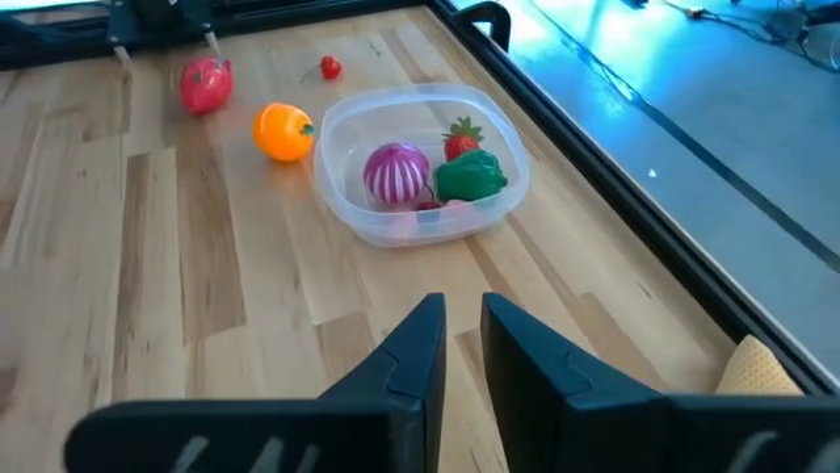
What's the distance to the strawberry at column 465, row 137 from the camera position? 0.386 meters
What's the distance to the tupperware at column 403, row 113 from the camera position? 0.433 meters
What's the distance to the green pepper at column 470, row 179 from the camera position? 0.348 meters
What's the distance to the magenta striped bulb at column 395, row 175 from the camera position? 0.349 meters
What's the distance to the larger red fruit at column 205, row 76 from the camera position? 0.440 meters
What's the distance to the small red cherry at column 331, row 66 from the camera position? 0.499 meters
